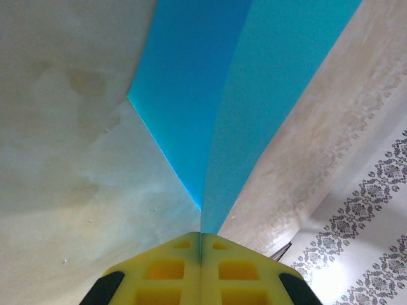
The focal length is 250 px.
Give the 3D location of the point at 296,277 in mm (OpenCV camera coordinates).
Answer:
(24, 30, 61)

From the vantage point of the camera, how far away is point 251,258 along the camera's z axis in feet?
0.234

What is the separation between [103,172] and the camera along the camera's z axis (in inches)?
3.34

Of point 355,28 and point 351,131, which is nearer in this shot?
point 355,28

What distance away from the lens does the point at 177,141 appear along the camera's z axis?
0.262 feet

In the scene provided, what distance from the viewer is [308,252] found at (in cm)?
68.5

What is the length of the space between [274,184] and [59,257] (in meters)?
0.187

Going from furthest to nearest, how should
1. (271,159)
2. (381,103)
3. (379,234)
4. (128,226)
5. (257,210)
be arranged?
(379,234) > (381,103) > (257,210) > (271,159) > (128,226)

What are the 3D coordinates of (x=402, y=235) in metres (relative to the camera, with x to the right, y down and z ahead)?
(0.463, 0.186, 0.565)

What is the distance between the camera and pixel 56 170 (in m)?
0.072

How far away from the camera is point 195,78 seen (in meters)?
0.073

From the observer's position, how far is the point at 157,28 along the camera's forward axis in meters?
0.066

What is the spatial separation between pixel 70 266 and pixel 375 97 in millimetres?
367

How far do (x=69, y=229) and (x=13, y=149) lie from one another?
0.041 metres

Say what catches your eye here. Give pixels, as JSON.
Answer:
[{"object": "paper", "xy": [254, 83]}]

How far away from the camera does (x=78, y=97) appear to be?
0.211ft

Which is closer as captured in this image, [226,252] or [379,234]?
[226,252]

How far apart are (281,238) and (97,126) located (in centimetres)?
48.8
